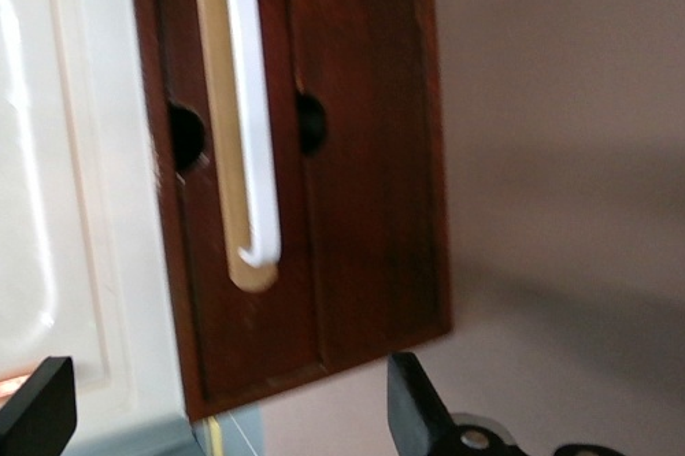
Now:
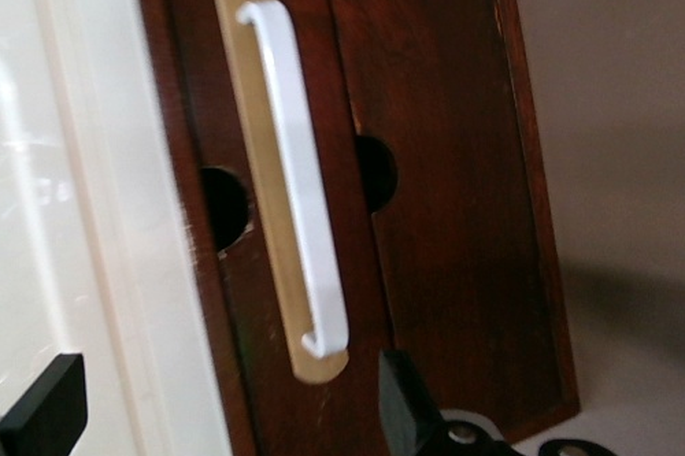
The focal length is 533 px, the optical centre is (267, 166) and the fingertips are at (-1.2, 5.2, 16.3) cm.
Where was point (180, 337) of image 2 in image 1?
[140, 244]
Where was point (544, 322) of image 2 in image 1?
[431, 259]
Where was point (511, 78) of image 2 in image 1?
[423, 60]
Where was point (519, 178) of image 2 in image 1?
[423, 143]
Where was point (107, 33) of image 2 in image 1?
out of view
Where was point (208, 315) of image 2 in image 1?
[165, 228]
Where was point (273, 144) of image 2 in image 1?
[232, 91]
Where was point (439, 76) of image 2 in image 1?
[367, 52]
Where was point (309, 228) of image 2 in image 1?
[256, 159]
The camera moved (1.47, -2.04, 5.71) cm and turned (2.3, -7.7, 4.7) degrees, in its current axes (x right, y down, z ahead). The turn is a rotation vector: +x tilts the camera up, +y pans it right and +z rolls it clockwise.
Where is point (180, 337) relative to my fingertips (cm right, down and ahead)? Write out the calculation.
Match in image 1: (140, 244)
Lens distortion: small
Corrected for the turn = (140, 244) rotated by (-2.3, 7.7, -4.7) degrees = (221, 271)
Shift in y = 271 - 337 = -66 px
Pixels from centre = 271 - 166 = 105 px
Depth = (focal length * move down - pixels from centre * move ahead) / shift = (533 * (-2.04) - 105 * 5.71) / (-66) = (-1087.32 - 599.55) / (-66) = -1686.87 / (-66) = 25.6 cm
Right of the camera = (x - centre x) * depth / focal length = (180 - 267) * 25.6 / 533 = -4.2 cm
Down from the camera = (y - centre y) * depth / focal length = (337 - 166) * 25.6 / 533 = 8.2 cm
From the fingertips = (right, down, depth) - fingertips = (-4.2, 8.2, 25.6) - (-1.2, 5.2, 16.3) = (-3.0, 3.0, 9.3) cm
If I closed now, would that point be between the fingertips? no
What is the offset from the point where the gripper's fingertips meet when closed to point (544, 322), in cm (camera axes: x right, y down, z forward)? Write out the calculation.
Match in image 1: (431, 259)
Lens distortion: small
Corrected for the turn = (431, 259) rotated by (-2.3, 7.7, -4.7) degrees = (523, 269)
Shift in y = 269 - 322 = -53 px
Pixels from centre = 269 - 166 = 103 px
Depth = (focal length * move down - pixels from centre * move ahead) / shift = (533 * (-2.04) - 103 * 5.71) / (-53) = (-1087.32 - 588.13) / (-53) = -1675.45 / (-53) = 31.6 cm
Right of the camera: about 16.5 cm
Down from the camera: about 9.4 cm
From the fingertips = (right, down, depth) - fingertips = (16.5, 9.4, 31.6) - (-1.2, 5.2, 16.3) = (17.7, 4.2, 15.3) cm
If I closed now, would that point be between the fingertips? no
